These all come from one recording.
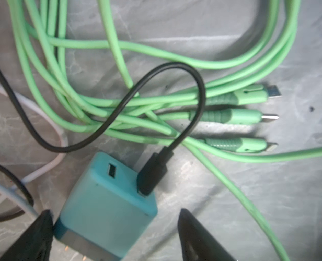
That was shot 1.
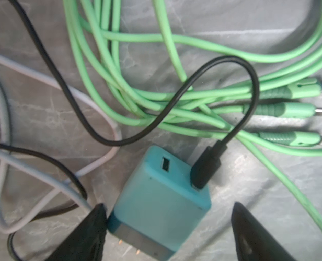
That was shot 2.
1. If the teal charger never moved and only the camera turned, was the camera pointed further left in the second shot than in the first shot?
Yes
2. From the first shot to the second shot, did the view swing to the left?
Yes
